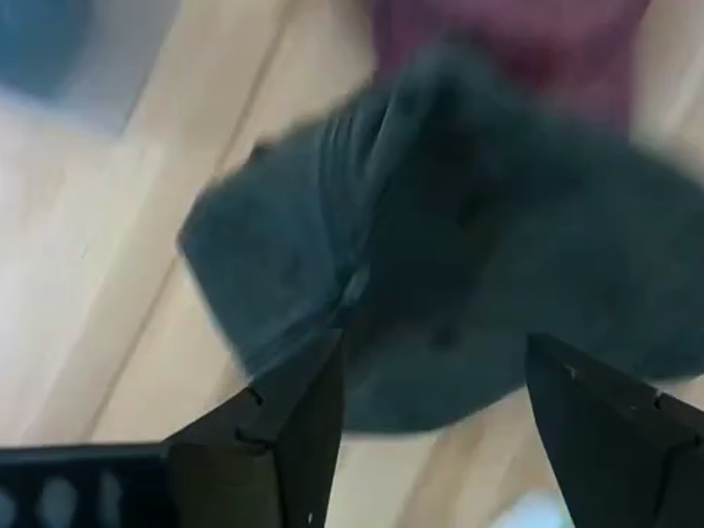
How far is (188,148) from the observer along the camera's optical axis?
1.042ft

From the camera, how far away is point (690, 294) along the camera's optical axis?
0.891 feet

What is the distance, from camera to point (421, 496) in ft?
1.001

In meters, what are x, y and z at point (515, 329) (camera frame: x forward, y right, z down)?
(0.256, 0.091, 0.036)

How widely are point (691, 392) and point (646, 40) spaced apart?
0.813ft

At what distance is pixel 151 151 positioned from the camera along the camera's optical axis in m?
0.318

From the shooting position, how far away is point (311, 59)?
1.045 feet

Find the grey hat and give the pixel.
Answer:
(483,264)

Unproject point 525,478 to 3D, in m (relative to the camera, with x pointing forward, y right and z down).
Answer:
(0.304, 0.116, 0.144)

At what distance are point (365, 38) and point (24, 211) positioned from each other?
24.4 cm

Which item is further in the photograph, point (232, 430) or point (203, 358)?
point (203, 358)

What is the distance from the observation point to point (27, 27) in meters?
0.317

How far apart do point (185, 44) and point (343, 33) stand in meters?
0.103

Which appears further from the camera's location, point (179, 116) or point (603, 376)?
point (179, 116)

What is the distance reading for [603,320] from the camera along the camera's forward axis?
26.4cm

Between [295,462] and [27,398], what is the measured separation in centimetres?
31.5

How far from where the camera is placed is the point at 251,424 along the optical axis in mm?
65
